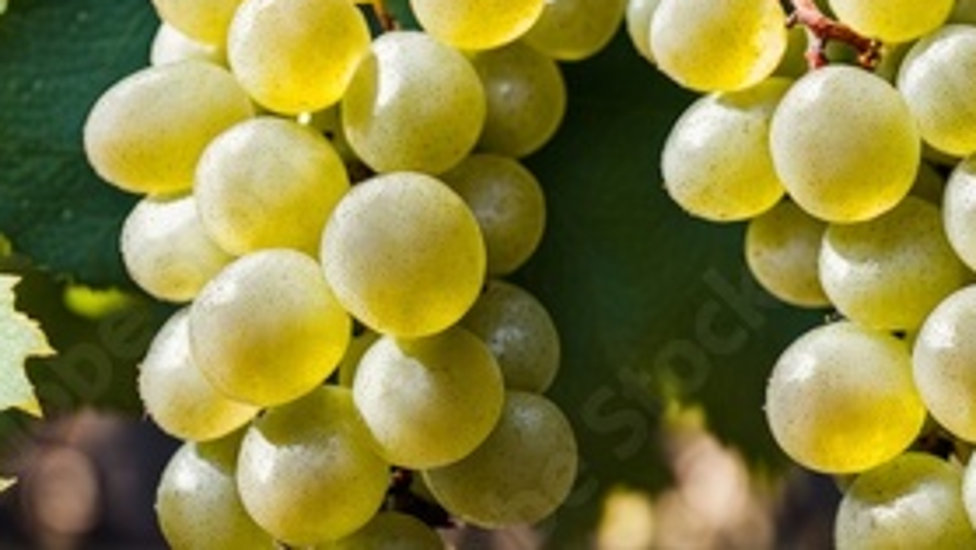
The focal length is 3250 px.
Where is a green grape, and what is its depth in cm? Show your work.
Position in the image: (162, 124)
Edge pixels: (92, 166), (236, 82)
Size in pixels = sqrt((236 - 92)^2 + (166 - 82)^2) = 167 px
Real size ≈ 2.1 cm
Distance from the camera = focal length * real size / size in pixels = 3250 * 2.1 / 167 = 40.9 cm
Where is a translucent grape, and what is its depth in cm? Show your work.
Position in the image: (404, 253)
Edge pixels: (355, 187), (456, 317)
Size in pixels = sqrt((456 - 355)^2 + (317 - 187)^2) = 165 px
Real size ≈ 1.9 cm
Distance from the camera = focal length * real size / size in pixels = 3250 * 1.9 / 165 = 37.4 cm
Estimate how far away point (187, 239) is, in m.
0.41
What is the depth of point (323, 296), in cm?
38.7
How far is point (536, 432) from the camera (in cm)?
39.4
